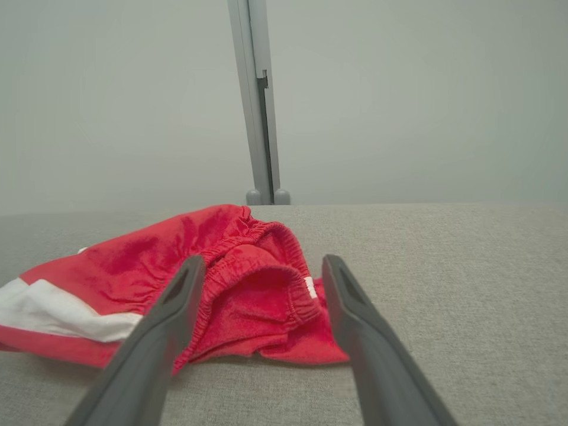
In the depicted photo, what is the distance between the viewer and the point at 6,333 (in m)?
0.14

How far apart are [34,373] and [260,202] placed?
604 mm

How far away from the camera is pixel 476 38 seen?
0.55m

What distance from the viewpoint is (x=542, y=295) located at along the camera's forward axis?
0.24 meters

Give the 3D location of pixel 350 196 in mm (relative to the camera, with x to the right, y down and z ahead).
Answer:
(158, -38, 724)

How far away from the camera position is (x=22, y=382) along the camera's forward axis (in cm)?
18.1

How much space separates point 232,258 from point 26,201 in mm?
1007

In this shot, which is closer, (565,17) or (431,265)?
(431,265)

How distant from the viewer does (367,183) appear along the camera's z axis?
2.311 feet

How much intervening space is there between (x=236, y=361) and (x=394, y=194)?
610mm

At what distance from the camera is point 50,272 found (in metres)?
0.16

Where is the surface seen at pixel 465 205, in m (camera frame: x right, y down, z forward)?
(0.224, -0.008, 0.383)

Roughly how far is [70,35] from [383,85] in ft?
2.15

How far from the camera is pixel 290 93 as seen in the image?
62.5 centimetres

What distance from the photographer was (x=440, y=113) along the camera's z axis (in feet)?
2.01

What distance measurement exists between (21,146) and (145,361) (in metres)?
0.99

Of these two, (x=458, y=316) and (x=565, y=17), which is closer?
(x=458, y=316)

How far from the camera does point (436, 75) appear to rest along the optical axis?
0.58m

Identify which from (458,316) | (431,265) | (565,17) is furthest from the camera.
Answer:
(565,17)

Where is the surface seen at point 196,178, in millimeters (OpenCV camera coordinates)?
(-226, -88, 746)

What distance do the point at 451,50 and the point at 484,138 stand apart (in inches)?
7.38

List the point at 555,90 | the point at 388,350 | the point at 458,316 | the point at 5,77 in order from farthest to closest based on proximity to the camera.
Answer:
1. the point at 5,77
2. the point at 555,90
3. the point at 458,316
4. the point at 388,350
